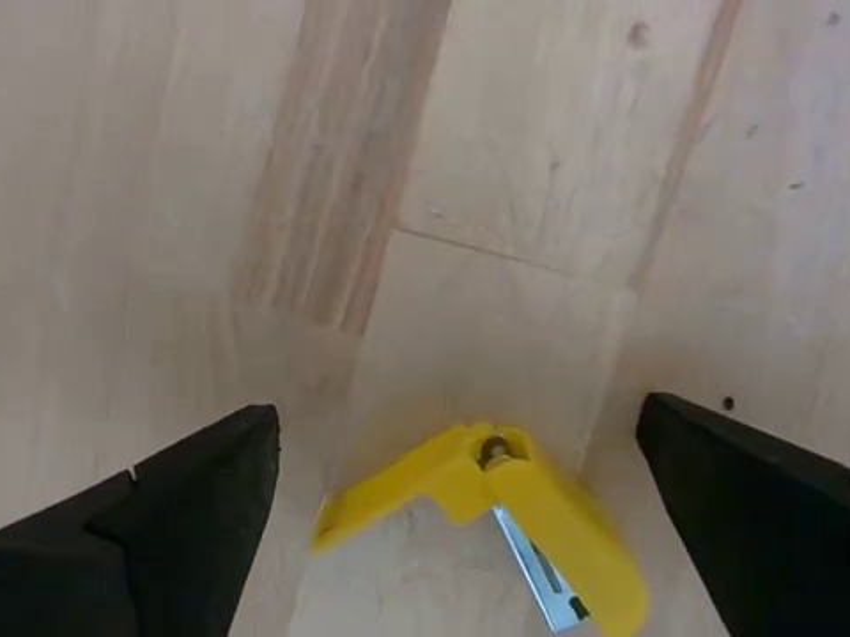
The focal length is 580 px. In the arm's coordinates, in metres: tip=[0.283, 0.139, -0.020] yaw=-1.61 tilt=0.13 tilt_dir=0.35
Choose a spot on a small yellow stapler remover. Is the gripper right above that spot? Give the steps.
Small yellow stapler remover: at (480, 469)
Spot straight below the gripper: (460, 421)
Gap right in the picture ≈ 0.002 m
Gap up in the picture ≈ 0.002 m
Picture right, in the arm's axes = (cos(yaw), sin(yaw)) = (cos(-1.61), sin(-1.61)) = (-0.039, -0.999)
Picture up, in the arm's axes = (-sin(yaw), cos(yaw)) = (0.999, -0.039)
Move = gap right * picture right + gap up * picture up = 0.002 * (-0.039, -0.999) + 0.002 * (0.999, -0.039) = (0.002, -0.002) m
New position = tip + move = (0.283, 0.139) + (0.002, -0.002) = (0.285, 0.137) m
Distance to move = sqrt(0.002^2 + (-0.002)^2) = 0.003 m
Lined up (within 0.02 m)? 0.003 < 0.02, so yes
